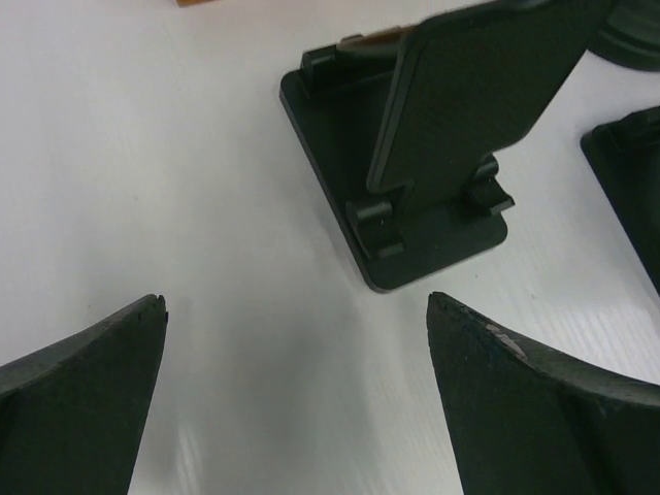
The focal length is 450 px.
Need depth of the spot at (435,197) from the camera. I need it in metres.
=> 0.183
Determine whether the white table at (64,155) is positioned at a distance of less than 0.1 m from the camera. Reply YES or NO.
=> NO.
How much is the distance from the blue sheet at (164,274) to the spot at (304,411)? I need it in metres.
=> No blue sheet in view.
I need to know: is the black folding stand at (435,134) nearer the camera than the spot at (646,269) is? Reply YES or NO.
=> YES.
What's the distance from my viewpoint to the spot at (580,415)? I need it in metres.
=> 0.071
